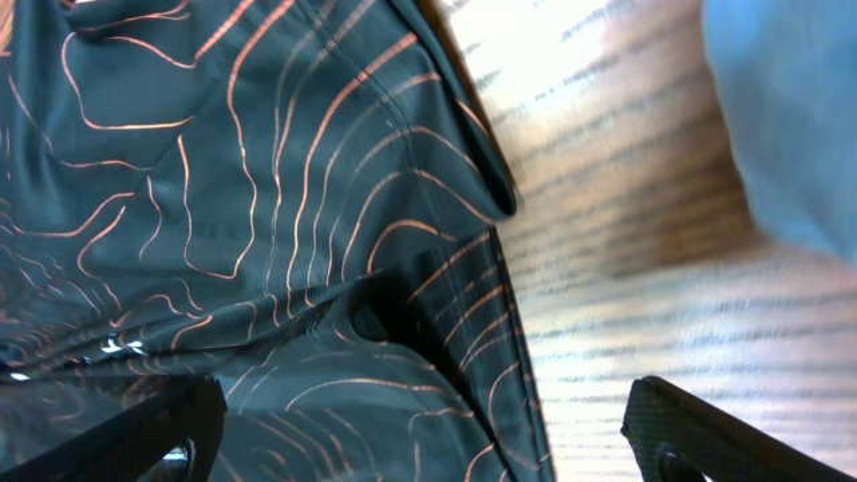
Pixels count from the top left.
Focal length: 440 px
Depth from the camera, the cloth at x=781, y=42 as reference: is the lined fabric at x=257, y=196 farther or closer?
farther
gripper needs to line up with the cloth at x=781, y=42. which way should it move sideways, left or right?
right
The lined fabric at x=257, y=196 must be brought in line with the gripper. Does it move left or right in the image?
right
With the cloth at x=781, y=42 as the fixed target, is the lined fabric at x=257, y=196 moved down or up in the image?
up
